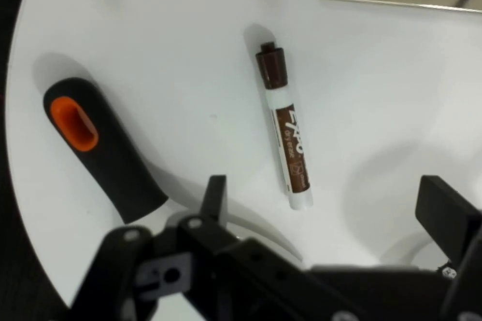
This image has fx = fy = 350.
<question>To spot the black handle near the beginning of an edge-to-edge sweep of the photo, should the sweep begin at the left or right edge?</question>
<answer>Left.</answer>
<question>Which side of the image has the black handle in it, right or left?</question>
<answer>Left.</answer>
